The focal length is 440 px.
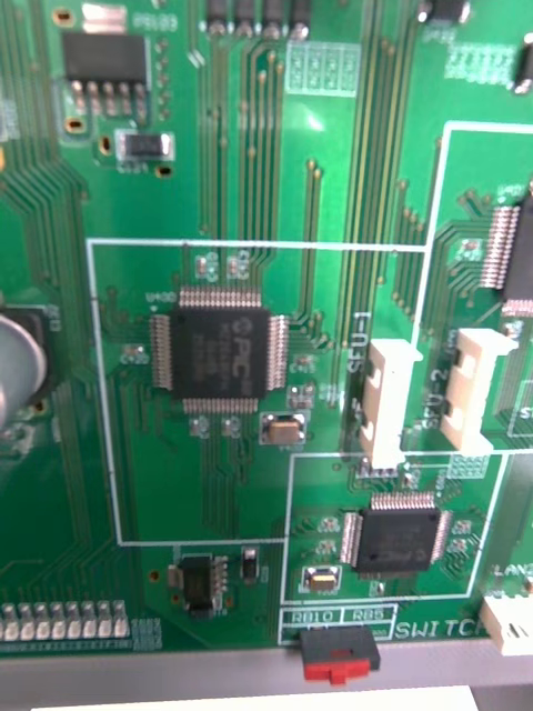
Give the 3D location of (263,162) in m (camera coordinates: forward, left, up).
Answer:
(0.038, 0.000, 0.017)

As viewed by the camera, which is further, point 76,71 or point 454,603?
point 454,603

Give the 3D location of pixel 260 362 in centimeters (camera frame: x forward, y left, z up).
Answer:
(4.3, 0.0, -0.1)

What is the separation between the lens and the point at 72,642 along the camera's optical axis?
0.06 metres

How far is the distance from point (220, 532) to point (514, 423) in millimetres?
37

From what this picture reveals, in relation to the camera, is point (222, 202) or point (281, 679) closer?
point (222, 202)

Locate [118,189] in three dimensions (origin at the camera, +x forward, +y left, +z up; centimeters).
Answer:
(3.8, 1.2, 1.5)

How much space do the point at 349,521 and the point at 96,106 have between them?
51 mm

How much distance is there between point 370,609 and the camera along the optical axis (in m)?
0.06

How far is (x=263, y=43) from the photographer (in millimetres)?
34

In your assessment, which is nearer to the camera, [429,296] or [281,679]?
[429,296]

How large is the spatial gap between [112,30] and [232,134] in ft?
0.04

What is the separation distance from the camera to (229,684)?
6.3 cm

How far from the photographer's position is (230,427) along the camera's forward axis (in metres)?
0.05

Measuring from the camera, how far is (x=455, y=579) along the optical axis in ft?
0.19

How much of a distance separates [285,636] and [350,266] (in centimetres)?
5.1

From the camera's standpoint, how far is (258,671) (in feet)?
0.20

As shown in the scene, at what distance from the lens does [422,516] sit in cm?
5.3

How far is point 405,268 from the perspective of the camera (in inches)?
1.65

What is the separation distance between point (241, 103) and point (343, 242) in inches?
0.58

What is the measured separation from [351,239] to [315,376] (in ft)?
0.05
